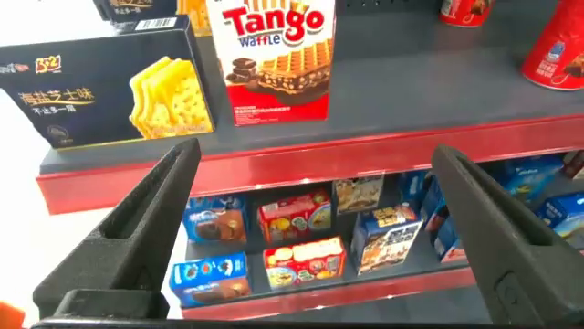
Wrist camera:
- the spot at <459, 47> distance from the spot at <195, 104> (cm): 35.7
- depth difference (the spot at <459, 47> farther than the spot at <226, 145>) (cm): 11.9
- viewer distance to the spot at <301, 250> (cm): 53.3
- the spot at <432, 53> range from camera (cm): 39.3
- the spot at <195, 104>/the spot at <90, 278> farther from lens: spot at <195, 104>
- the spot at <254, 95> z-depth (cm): 27.8
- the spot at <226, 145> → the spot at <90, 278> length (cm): 22.3
